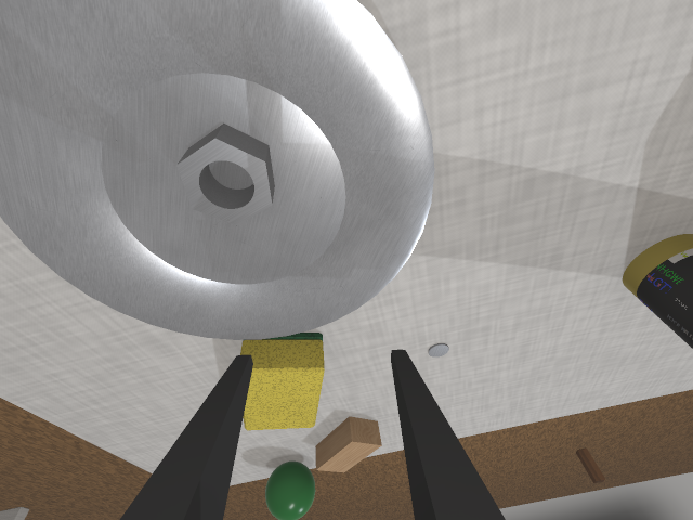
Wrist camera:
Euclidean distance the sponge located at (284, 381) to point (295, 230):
12.1 cm
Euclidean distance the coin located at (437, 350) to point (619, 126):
20.7 cm
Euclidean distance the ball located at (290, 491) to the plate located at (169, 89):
42.6 cm
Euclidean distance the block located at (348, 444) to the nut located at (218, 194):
30.5 cm
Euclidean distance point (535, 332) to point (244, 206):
28.0 cm
